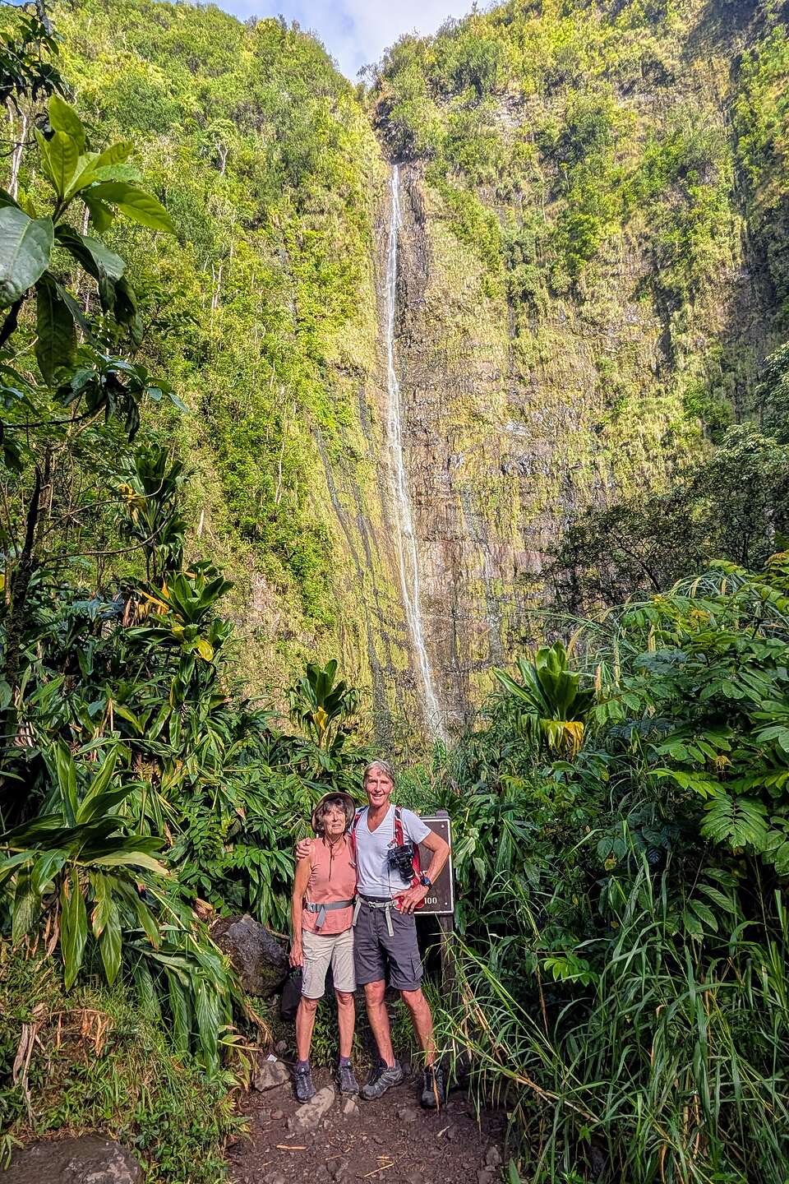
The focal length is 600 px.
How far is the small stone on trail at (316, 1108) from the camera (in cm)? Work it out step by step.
Endpoints: (293, 1127), (334, 1092)
True size ≈ 21.9 cm
Apparent size = sqrt((334 - 293)^2 + (1127 - 1092)^2) = 54 px
Depth = focal length * true size / apparent size = 600 * 21.9 / 54 = 243.3 cm
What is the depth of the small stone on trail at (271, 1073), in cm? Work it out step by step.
Endpoints: (254, 1077), (289, 1076)
True size ≈ 15.0 cm
Apparent size = sqrt((289 - 254)^2 + (1077 - 1076)^2) = 35 px
Depth = focal length * true size / apparent size = 600 * 15.0 / 35 = 257.1 cm
